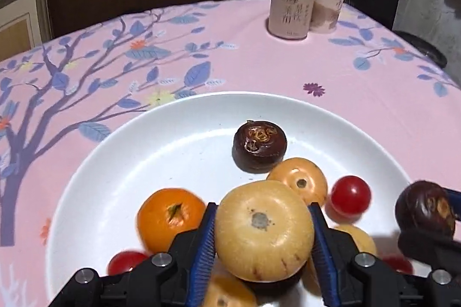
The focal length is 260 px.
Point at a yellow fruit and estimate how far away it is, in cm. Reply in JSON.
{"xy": [263, 231], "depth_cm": 9.1}
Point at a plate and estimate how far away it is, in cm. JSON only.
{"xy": [103, 163], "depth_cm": 16.7}
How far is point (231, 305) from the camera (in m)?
0.112
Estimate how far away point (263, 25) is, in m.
0.404
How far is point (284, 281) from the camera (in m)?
0.152
